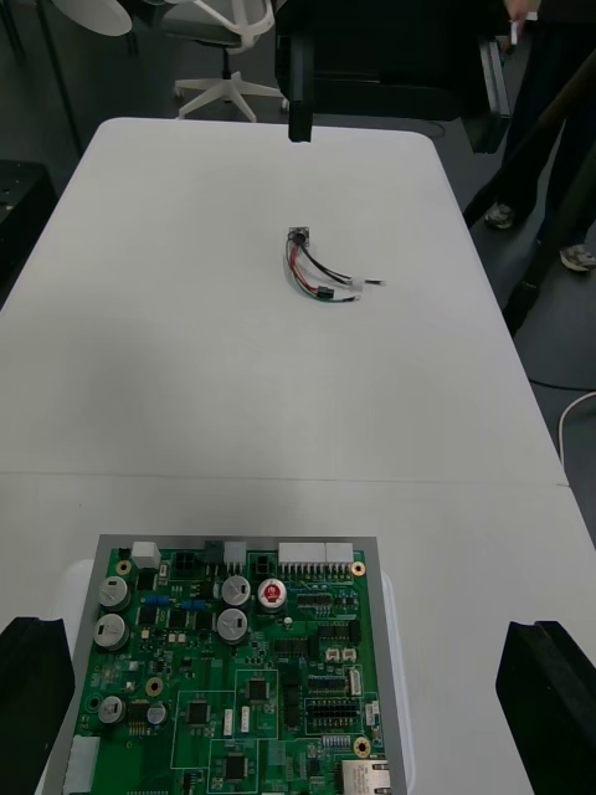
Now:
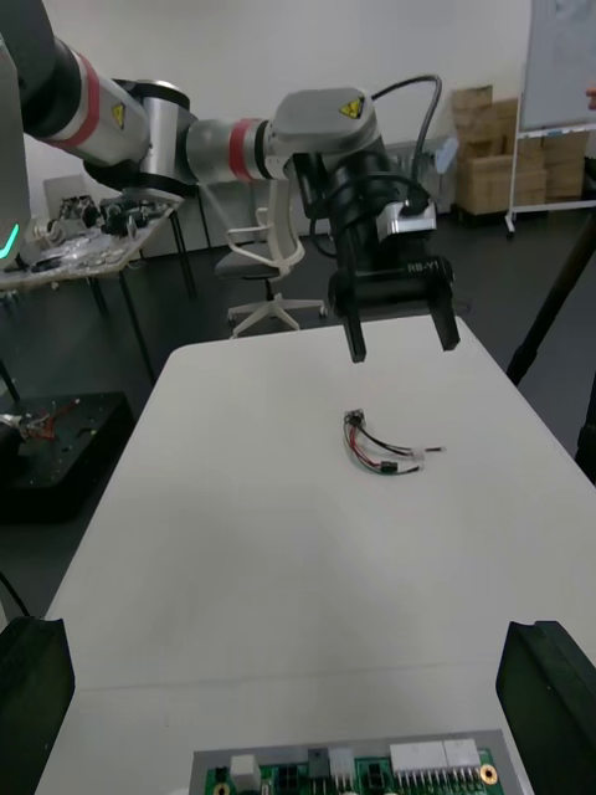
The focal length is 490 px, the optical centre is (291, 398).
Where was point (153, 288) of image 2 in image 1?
[82, 32]
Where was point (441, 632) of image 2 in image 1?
[344, 452]
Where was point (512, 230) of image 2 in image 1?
[514, 42]
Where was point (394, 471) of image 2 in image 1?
[329, 298]
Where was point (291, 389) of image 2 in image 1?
[235, 192]
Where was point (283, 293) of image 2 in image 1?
[243, 73]
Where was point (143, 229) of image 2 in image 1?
out of view
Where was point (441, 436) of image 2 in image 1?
[383, 270]
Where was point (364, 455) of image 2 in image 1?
[302, 277]
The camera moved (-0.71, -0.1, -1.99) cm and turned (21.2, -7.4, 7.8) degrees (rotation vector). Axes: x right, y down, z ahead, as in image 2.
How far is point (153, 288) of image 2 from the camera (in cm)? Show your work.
In image 1: (82, 32)
Lens distortion: too large to triangulate
Depth ≈ 448.1 cm
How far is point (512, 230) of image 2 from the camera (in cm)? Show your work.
In image 1: (514, 42)
Lens distortion: small
Corrected for the turn = (514, 42) rotated by (-21.2, 7.4, -7.8) degrees = (513, 231)
Shift in x = 513 - 512 = 1 px, too small to triangulate
Depth ≈ 444.2 cm
